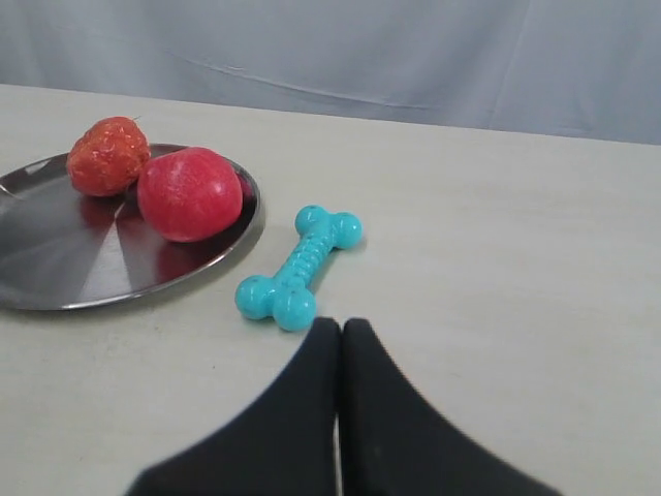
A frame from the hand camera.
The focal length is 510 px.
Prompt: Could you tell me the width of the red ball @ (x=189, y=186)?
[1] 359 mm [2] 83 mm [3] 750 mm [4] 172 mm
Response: 2

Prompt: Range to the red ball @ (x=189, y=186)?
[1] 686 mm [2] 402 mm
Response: 2

